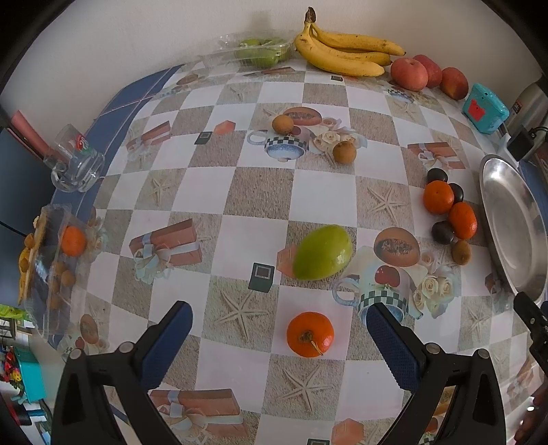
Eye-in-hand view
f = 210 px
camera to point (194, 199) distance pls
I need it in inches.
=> 8.7 inches
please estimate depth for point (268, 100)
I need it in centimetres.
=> 26.3 centimetres
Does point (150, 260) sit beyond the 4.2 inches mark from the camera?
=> yes
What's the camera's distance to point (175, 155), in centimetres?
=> 24.8 centimetres
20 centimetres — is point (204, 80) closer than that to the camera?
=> no
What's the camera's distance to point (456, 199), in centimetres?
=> 16.9 centimetres
